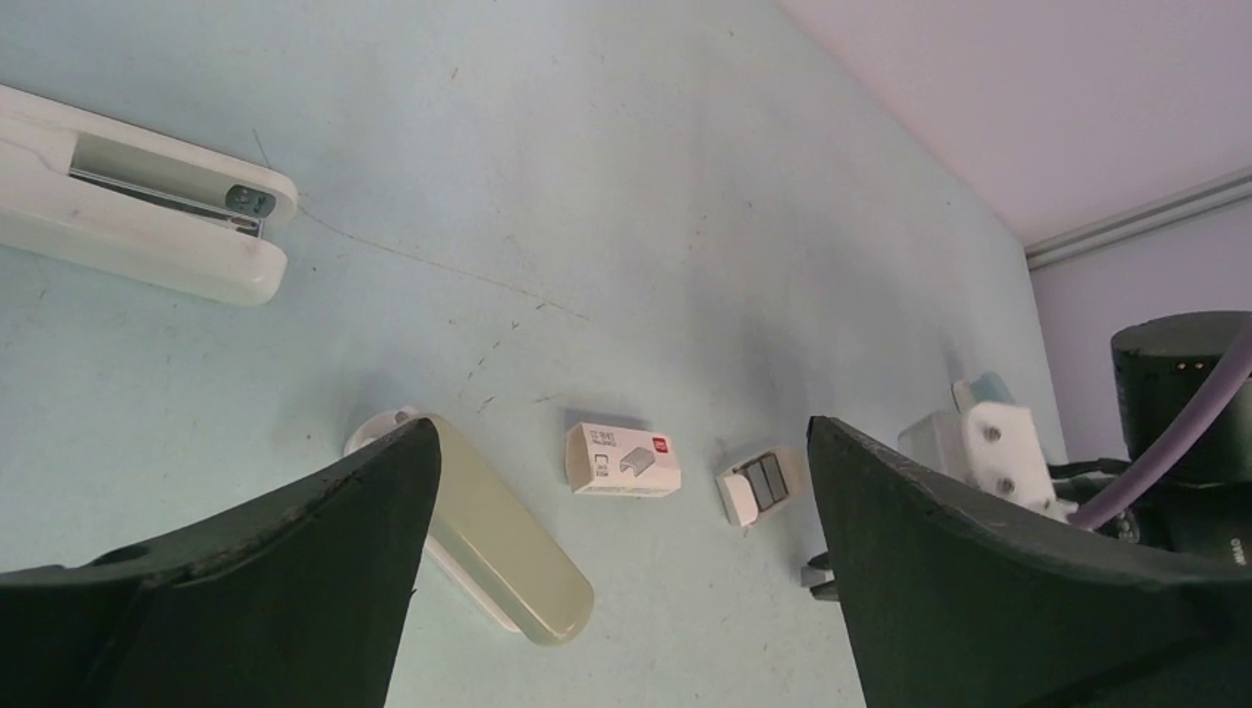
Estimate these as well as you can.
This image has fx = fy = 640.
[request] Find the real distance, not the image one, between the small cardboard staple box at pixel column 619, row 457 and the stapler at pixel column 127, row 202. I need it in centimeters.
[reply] Around 20.4 cm.
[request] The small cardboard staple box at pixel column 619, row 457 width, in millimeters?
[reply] 32 mm, roughly.
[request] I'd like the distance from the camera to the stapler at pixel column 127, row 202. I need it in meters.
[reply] About 0.191 m.
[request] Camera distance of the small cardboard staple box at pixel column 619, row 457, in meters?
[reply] Roughly 0.296 m.
